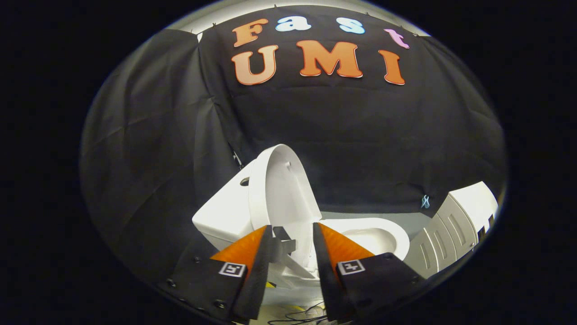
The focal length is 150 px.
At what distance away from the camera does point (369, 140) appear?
0.861 m

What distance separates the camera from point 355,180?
103.5cm

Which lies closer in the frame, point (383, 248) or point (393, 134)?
point (383, 248)

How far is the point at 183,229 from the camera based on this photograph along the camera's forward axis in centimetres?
64.5

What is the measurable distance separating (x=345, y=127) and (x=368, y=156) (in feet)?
0.936

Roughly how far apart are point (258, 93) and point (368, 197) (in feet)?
4.016

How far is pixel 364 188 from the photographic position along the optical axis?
1.052m

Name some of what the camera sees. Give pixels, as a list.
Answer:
- tank (223, 210)

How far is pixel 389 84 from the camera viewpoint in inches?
25.19

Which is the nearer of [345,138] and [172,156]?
[172,156]

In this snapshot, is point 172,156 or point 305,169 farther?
point 305,169

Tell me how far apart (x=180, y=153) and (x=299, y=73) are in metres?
0.899

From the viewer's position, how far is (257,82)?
79.6 cm

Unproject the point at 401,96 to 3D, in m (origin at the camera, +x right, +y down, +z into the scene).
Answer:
(0.719, -0.542, 0.660)

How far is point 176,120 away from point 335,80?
0.987m

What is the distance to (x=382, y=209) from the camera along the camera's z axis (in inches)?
42.43

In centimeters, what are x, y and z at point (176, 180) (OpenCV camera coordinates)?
(-66.4, 8.1, 64.6)

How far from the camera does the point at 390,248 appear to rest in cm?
42.7
